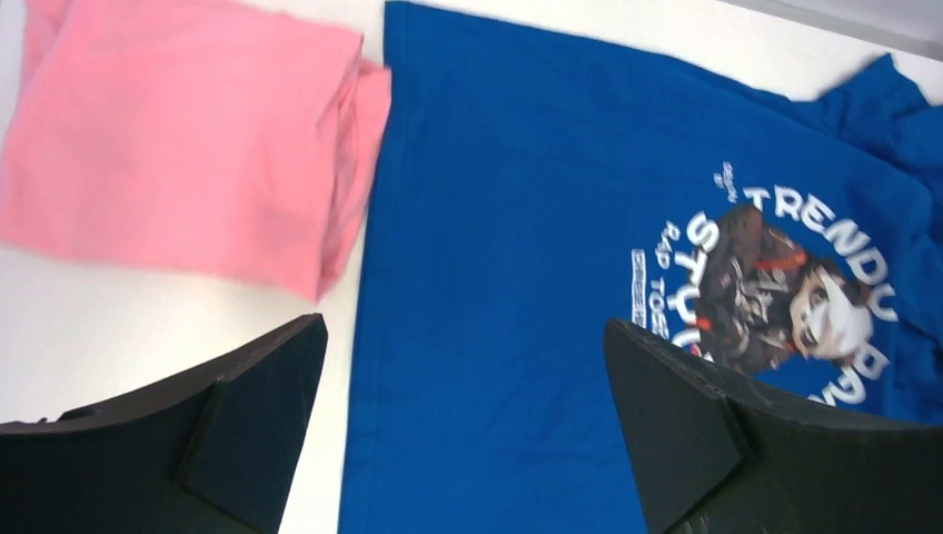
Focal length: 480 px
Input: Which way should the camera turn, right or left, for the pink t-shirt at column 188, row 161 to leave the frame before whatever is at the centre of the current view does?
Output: right
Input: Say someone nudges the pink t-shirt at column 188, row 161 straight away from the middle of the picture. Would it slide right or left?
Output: left
